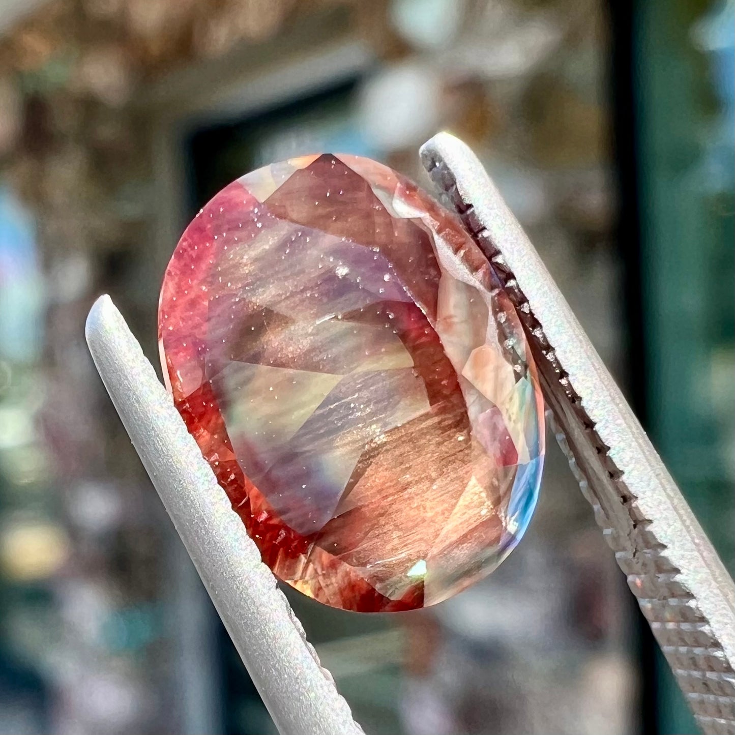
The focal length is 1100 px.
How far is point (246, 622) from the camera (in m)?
0.03
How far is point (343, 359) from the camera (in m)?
0.03
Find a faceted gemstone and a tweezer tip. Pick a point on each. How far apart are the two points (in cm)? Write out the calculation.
Faceted gemstone: pixel (353, 382), depth ~ 2.9 cm
Tweezer tip: pixel (99, 319), depth ~ 2.8 cm
Offset across the image ~ 0.7 cm
Depth offset = 2.9 - 2.8 = 0.1 cm
Distance = sqrt(offset across the image**2 + depth offset**2) = sqrt(0.7**2 + 0.1**2) = 0.7 cm
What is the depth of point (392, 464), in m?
0.03
